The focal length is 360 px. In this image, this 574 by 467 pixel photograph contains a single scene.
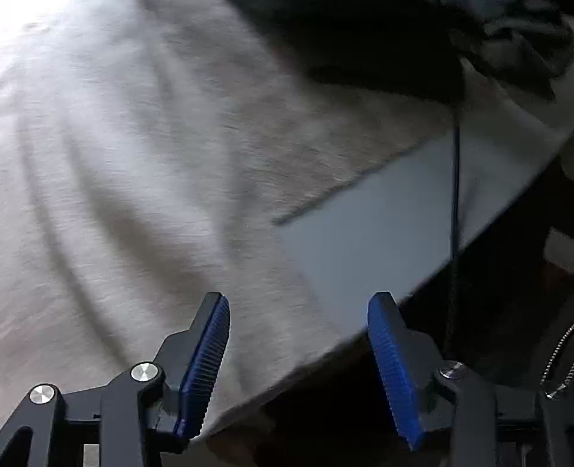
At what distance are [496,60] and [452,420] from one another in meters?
0.284

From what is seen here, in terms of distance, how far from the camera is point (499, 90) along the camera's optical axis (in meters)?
0.236

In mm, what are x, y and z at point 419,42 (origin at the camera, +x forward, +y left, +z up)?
(220, -94, 134)

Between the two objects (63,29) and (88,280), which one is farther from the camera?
(63,29)

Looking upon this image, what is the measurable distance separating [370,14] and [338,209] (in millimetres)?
142

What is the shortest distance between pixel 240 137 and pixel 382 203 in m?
0.083

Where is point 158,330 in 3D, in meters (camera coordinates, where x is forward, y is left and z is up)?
(0.150, 0.057, -0.044)

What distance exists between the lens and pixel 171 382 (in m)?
0.077

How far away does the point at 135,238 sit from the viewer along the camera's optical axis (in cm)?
16.1

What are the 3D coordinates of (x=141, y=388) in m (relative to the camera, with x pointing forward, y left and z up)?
(0.073, 0.033, -0.036)

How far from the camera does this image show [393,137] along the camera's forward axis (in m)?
0.202

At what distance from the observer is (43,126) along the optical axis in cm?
16.7

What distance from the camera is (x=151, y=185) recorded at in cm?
17.0

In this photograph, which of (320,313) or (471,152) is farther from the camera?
(471,152)

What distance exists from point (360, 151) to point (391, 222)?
0.142 ft

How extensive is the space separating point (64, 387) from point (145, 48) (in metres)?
0.197

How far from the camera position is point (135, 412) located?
0.066 meters

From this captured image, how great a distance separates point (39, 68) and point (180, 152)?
124mm

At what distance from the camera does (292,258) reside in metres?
0.172

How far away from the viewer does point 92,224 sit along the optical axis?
0.520 ft
